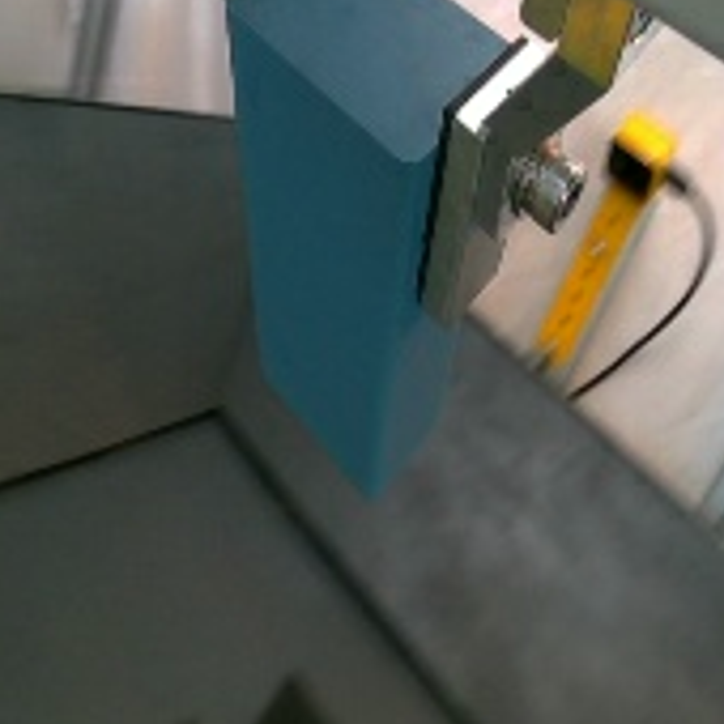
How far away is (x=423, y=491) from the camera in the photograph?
55.6cm

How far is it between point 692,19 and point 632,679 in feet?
1.63

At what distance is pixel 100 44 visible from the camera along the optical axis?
0.96 metres

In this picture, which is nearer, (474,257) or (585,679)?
(474,257)

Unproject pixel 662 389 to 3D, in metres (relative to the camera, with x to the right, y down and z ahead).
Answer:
(0.270, 0.018, 0.620)

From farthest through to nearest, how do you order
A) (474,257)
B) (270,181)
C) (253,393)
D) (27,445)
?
(253,393), (27,445), (270,181), (474,257)

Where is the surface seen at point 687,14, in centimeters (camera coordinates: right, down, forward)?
(3.2, -2.5, 6.5)

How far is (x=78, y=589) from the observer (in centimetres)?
42.9

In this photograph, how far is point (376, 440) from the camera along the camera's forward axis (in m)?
0.16

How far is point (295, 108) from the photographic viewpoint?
12.1 cm

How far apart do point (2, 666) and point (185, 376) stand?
0.24 meters

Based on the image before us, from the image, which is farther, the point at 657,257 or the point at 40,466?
the point at 657,257

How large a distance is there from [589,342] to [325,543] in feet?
0.96

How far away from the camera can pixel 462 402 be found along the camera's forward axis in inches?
22.82

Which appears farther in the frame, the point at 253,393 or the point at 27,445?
the point at 253,393

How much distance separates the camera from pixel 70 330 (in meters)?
0.49

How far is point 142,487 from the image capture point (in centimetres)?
51.4

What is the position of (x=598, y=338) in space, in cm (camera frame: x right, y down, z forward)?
(22.4, -1.7, 65.1)

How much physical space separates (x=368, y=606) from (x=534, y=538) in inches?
5.35

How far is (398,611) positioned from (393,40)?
449 mm

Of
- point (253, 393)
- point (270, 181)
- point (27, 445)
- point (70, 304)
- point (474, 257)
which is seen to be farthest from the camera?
point (253, 393)

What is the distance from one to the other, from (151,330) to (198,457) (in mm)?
91

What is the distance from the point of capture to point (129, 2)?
93.5 cm
